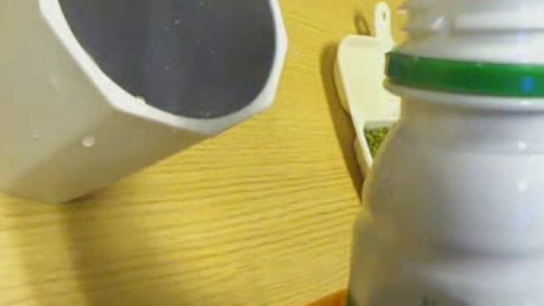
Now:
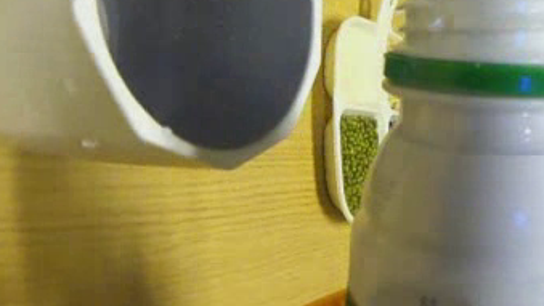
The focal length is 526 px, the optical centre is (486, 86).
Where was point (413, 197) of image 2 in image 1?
moved
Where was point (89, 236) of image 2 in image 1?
[147, 275]
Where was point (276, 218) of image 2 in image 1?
[328, 237]
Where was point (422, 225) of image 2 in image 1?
moved
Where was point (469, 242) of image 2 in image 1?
moved
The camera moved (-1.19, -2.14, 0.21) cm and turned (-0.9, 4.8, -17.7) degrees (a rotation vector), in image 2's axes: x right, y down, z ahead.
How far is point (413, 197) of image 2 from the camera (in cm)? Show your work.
Same point in image 1: it moved, so can't triangulate
Depth ~ 8.1 cm
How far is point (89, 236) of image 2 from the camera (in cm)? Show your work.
Same point in image 1: (147, 275)
Lens distortion: too large to triangulate
Depth ~ 11.1 cm
